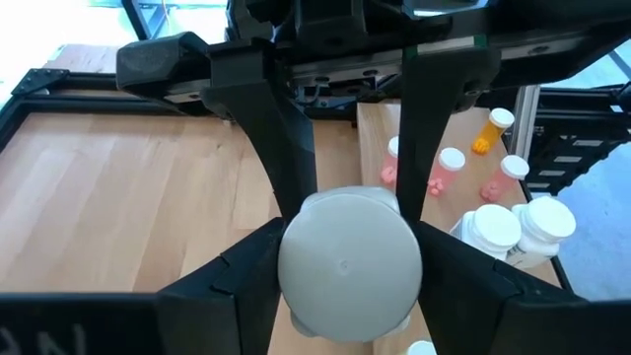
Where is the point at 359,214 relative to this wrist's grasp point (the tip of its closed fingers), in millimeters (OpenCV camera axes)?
(1, -10, -24)

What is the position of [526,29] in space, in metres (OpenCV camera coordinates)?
(0.072, -0.052, 0.109)

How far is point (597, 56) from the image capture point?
114mm

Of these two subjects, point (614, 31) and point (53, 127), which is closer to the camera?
point (614, 31)

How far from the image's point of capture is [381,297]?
83 millimetres

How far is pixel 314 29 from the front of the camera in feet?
0.39

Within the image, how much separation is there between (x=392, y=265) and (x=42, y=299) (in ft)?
0.23

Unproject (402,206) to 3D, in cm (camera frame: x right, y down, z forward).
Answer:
(3.5, 1.1, 13.1)

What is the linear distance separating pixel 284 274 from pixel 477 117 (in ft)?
1.47

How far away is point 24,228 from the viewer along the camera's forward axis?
376 millimetres

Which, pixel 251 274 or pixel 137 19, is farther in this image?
pixel 137 19

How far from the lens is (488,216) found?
0.26 metres

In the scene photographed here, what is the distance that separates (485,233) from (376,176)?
15.5 cm

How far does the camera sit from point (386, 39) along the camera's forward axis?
127mm

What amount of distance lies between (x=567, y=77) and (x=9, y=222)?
21.34 inches

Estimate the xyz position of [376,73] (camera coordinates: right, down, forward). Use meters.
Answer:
(0.025, -0.047, 0.139)

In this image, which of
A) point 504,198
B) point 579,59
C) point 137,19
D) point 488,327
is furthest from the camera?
point 137,19

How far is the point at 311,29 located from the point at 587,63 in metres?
0.10

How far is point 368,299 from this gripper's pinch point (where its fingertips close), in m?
0.03

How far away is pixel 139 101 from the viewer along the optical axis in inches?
19.41

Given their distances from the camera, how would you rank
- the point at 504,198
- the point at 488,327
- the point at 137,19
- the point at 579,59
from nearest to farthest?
1. the point at 488,327
2. the point at 579,59
3. the point at 504,198
4. the point at 137,19

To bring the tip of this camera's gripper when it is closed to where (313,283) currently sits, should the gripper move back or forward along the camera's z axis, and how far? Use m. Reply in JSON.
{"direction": "back", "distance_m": 0.025}

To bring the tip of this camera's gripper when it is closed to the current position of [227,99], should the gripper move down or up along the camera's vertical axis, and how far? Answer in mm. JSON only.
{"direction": "up", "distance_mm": 51}

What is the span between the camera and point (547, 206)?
273 millimetres

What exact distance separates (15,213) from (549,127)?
2.519ft

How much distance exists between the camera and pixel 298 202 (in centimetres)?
14.1

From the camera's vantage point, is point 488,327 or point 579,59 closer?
point 488,327
